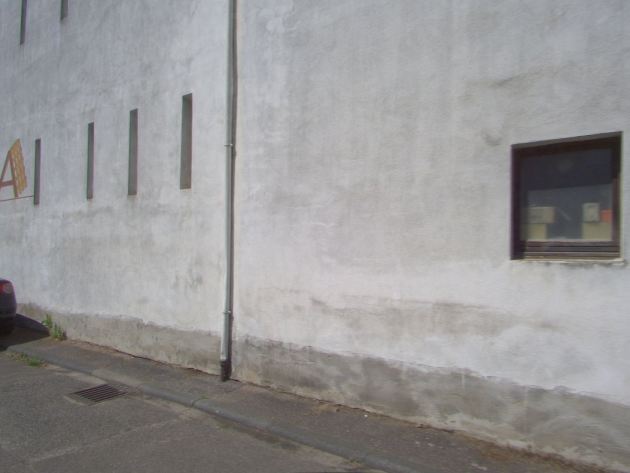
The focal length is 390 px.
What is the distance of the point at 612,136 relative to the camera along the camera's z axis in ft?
9.01

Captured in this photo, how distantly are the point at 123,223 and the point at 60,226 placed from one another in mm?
1983

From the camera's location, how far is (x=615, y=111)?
2.66 metres

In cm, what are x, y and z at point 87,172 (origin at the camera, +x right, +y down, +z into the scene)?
(-385, -104, 680)

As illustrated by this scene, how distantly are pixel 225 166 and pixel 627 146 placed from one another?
3.99 meters

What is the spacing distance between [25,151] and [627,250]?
997 cm

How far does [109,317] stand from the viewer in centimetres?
624

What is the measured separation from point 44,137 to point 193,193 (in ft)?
14.9

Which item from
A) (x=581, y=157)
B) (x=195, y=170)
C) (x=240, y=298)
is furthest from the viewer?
(x=195, y=170)

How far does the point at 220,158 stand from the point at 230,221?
0.83 m

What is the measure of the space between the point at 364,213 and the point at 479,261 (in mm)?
1160

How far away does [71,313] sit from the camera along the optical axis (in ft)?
22.7

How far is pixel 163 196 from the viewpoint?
5602 mm

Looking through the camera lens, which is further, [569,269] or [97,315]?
[97,315]

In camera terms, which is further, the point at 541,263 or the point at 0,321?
the point at 0,321

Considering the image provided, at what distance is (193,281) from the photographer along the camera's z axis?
5.17m

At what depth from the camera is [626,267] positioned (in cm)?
258

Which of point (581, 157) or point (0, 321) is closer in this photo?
point (581, 157)

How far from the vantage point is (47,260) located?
24.5 ft

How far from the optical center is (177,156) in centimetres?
540

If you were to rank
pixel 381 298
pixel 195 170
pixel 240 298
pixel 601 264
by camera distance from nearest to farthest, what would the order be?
pixel 601 264
pixel 381 298
pixel 240 298
pixel 195 170

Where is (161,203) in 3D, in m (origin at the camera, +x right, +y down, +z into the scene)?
(-2.18, -0.45, 5.62)

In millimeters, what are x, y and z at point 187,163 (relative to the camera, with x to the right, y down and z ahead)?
(-1751, -964, 5469)
